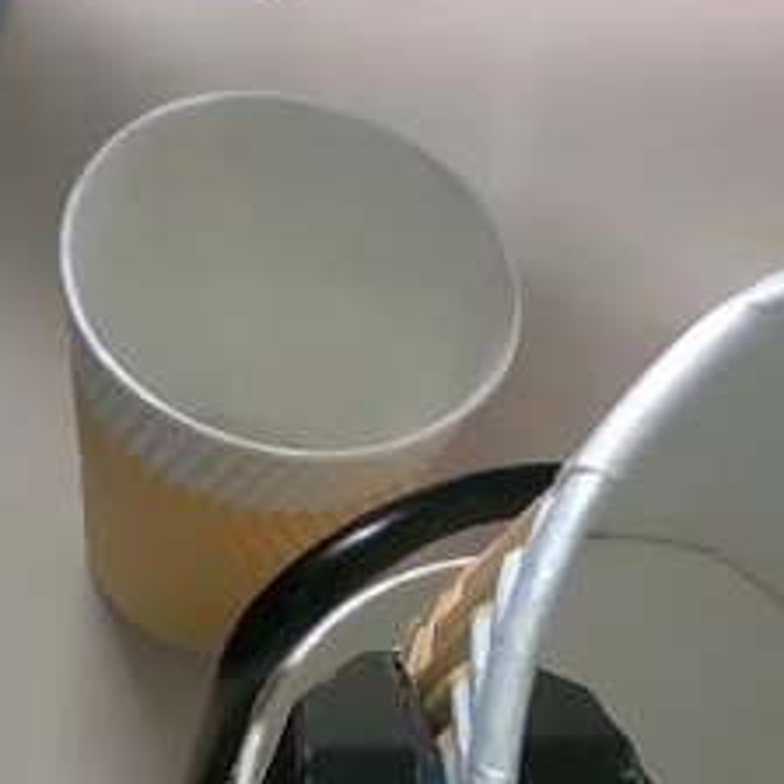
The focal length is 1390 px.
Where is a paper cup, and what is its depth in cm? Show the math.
Position in the image: (288, 288)
Endpoints: (81, 456), (442, 168)
Size in pixels = √((442 − 81)² + (456 − 168)²) = 462 px
Physical size ≈ 7.7 cm
Distance = focal length × physical size ÷ size in pixels = 1390 × 7.7 ÷ 462 = 23.2 cm
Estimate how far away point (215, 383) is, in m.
0.278
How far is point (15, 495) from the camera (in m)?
0.281
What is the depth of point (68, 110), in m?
0.333
